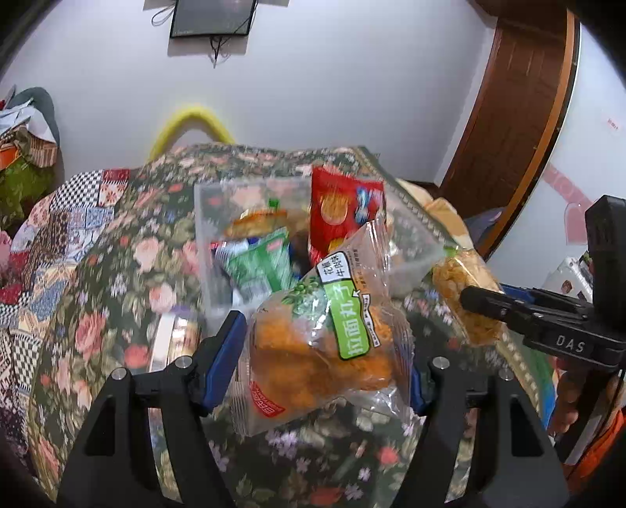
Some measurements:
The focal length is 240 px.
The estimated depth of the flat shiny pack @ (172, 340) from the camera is 17.8 centimetres.
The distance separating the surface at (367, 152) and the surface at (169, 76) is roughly 108.6 centimetres.
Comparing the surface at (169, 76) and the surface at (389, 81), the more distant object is the surface at (389, 81).
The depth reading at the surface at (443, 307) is 27.6 centimetres.
